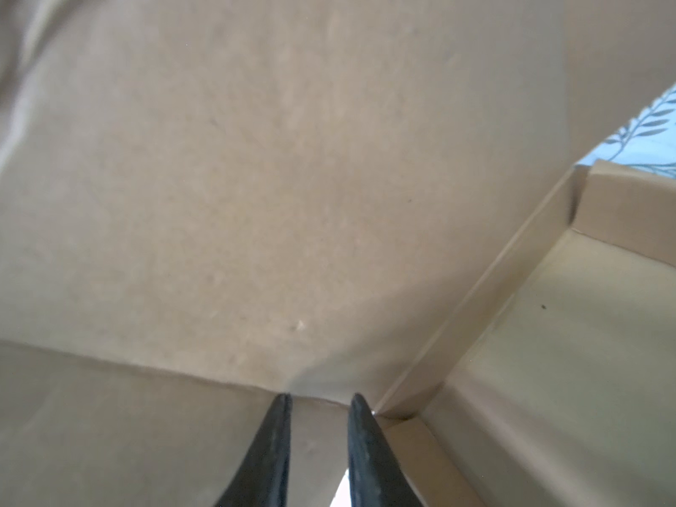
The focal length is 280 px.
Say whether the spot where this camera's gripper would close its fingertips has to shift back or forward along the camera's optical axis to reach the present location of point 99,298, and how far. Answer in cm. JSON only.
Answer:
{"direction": "back", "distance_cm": 4.1}

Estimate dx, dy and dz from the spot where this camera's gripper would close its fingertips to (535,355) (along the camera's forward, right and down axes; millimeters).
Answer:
(68, 113, 3)

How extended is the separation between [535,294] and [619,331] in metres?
0.036

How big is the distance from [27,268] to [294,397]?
0.102m

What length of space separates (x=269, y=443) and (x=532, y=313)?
162 mm

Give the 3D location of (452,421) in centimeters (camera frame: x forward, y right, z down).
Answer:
(16.9, 6.4, 8.9)

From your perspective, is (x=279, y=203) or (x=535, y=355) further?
(x=535, y=355)

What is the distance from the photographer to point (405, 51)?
6.4 centimetres

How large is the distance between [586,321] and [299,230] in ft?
0.554

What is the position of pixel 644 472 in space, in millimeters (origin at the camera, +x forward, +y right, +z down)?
(132, 128, 86)

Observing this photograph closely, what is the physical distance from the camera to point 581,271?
168 mm

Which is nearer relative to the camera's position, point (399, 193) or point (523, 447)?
point (399, 193)

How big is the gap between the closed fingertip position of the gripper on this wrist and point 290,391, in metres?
0.030

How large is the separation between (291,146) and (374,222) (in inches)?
1.25

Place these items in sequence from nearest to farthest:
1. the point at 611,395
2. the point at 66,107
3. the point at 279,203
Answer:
the point at 66,107 → the point at 279,203 → the point at 611,395

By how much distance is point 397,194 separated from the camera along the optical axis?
0.262ft

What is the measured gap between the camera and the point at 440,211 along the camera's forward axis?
0.095 meters

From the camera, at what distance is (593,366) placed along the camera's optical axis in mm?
151

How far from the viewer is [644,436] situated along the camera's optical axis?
0.136 m

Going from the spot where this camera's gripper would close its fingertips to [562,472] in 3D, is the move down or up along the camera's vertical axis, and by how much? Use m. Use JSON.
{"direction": "down", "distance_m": 0.047}

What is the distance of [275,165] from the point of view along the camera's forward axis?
0.060 meters

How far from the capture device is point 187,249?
59 millimetres

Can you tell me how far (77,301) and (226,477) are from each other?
0.266 feet

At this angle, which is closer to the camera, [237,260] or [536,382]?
[237,260]

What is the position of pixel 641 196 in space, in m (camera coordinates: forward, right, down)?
(0.145, 0.143, -0.026)

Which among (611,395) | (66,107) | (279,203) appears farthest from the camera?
(611,395)

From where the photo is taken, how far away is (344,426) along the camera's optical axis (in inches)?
5.71
